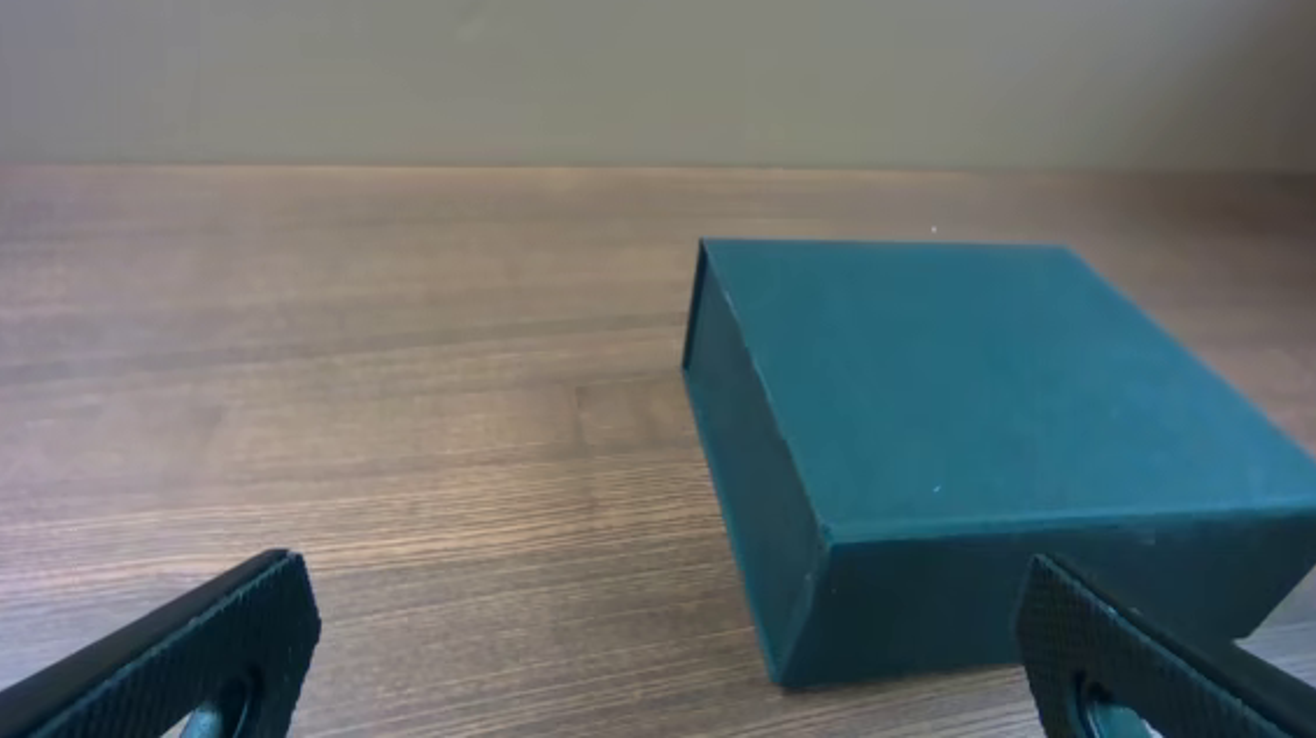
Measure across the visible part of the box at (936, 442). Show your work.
Real span: about 21.8 cm
Endpoints: (711, 468), (1252, 406)
Apparent span = sqrt((1252 - 711)^2 + (468 - 406)^2) = 545 px
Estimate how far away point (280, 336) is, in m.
0.395
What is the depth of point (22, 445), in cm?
31.5
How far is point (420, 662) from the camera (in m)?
0.256
